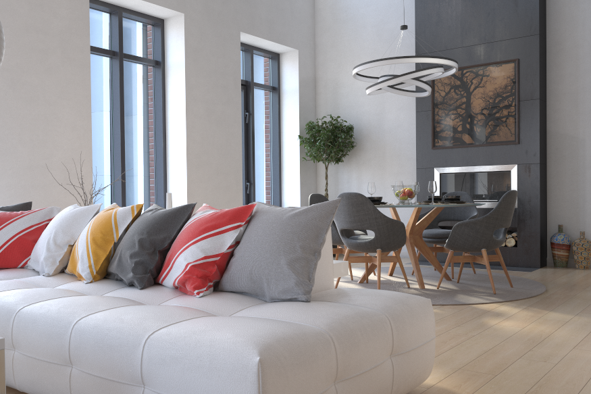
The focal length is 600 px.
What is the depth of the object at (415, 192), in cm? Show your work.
Edges: (416, 181), (415, 203)
Actual size ≈ 22.6 cm
Size in pixels = sqrt((416 - 415)^2 + (203 - 181)^2) = 22 px
Depth = focal length * actual size / size in pixels = 600 * 22.6 / 22 = 616.4 cm
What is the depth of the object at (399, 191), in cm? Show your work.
Edges: (396, 182), (405, 200)
Actual size ≈ 19.4 cm
Size in pixels = sqrt((405 - 396)^2 + (200 - 182)^2) = 20 px
Depth = focal length * actual size / size in pixels = 600 * 19.4 / 20 = 582.0 cm
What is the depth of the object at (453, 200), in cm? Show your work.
Edges: (440, 202), (470, 202)
Actual size ≈ 27.6 cm
Size in pixels = 470 - 440 = 30 px
Depth = focal length * actual size / size in pixels = 600 * 27.6 / 30 = 552.0 cm
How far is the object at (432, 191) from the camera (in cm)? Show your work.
Edges: (434, 180), (432, 203)
Actual size ≈ 21.6 cm
Size in pixels = sqrt((434 - 432)^2 + (203 - 180)^2) = 23 px
Depth = focal length * actual size / size in pixels = 600 * 21.6 / 23 = 563.5 cm
